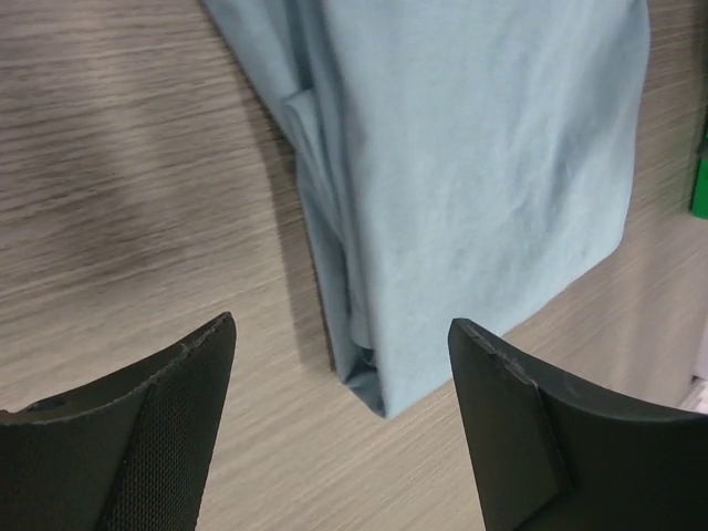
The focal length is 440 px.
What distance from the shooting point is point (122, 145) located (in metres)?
0.147

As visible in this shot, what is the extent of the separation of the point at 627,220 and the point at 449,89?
300mm

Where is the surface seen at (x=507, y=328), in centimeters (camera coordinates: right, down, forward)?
(8.6, 3.4, 24.5)

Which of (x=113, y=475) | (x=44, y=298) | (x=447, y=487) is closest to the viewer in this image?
(x=113, y=475)

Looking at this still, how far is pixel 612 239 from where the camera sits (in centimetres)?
30.2

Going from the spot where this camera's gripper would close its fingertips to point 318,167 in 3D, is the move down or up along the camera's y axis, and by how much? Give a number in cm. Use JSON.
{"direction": "up", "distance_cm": 5.7}

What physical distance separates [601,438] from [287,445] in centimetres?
19.4

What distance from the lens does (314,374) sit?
226 mm

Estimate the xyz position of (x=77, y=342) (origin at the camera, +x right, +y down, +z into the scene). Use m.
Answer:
(-0.100, 0.027, 0.156)

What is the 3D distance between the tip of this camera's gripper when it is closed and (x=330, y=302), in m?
0.063

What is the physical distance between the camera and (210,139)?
6.42 inches

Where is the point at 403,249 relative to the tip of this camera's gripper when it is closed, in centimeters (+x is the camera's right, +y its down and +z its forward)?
(2.4, -2.6, 3.6)

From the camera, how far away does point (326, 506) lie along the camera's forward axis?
0.855ft

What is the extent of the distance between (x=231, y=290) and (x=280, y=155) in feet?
0.199

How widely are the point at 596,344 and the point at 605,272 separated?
0.081m

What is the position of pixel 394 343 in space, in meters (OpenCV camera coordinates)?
(0.017, 0.033, 0.193)

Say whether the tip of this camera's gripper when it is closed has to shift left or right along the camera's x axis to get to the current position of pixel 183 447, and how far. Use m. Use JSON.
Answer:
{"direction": "left", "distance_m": 0.036}

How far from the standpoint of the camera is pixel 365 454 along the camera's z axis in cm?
26.8

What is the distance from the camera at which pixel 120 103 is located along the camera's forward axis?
143 millimetres

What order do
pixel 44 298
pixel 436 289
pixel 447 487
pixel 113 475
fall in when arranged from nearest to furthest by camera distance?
pixel 113 475
pixel 44 298
pixel 436 289
pixel 447 487

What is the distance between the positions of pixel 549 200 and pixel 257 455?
209 mm

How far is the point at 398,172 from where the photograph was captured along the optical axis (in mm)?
174

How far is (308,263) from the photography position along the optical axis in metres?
0.204

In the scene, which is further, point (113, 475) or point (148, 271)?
point (148, 271)

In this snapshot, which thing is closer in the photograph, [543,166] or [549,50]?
[549,50]

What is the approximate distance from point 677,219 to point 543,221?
12.95 inches
